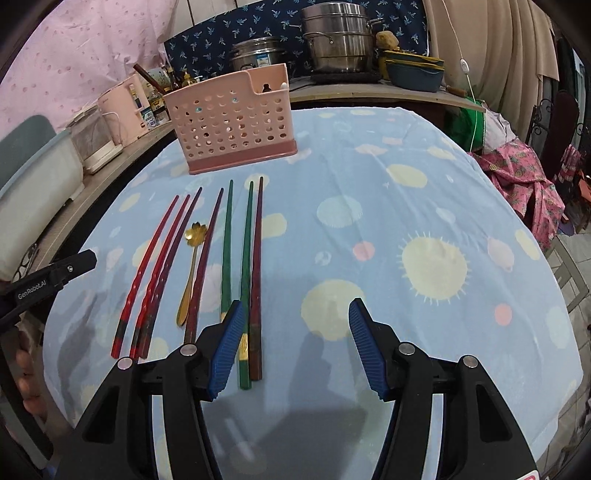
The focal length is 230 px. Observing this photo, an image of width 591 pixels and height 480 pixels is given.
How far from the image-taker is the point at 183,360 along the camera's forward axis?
0.066 m

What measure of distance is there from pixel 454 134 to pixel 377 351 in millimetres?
1010

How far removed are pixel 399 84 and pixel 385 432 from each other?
94.2 cm

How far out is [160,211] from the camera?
0.942 feet

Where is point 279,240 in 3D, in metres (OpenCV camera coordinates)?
(-0.017, -0.007, 0.214)

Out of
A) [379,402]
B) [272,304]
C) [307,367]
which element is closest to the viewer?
[379,402]

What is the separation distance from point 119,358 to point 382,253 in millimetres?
259

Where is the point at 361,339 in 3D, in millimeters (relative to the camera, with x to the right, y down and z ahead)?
(29, 41, 95)

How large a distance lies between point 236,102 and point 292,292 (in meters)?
0.268

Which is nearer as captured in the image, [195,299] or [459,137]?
[195,299]

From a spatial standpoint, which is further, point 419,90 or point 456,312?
point 419,90

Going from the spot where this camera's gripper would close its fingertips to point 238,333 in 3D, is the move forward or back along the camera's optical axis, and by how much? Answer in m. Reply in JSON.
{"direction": "back", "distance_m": 0.026}

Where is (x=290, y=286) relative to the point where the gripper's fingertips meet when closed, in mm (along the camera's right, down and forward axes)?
(-7, -7, 50)

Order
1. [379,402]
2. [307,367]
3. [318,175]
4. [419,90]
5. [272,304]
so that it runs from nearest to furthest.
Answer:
[379,402]
[307,367]
[272,304]
[318,175]
[419,90]

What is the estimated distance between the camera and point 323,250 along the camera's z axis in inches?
7.76

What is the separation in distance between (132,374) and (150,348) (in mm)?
126

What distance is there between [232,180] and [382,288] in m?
0.241

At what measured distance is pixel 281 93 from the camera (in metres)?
0.268

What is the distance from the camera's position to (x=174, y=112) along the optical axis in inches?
10.40

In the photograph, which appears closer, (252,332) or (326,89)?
(252,332)

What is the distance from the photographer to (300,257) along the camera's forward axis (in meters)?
0.196

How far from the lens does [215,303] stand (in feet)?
0.581

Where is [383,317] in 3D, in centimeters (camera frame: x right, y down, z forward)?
(6.1, 4.9, 14.9)

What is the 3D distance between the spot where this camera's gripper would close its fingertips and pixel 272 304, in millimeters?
46

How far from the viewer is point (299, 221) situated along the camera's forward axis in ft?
0.741

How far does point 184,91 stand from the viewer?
23.9 centimetres

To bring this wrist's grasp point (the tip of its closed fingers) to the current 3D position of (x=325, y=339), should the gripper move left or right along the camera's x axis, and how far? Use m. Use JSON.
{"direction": "right", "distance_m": 0.018}
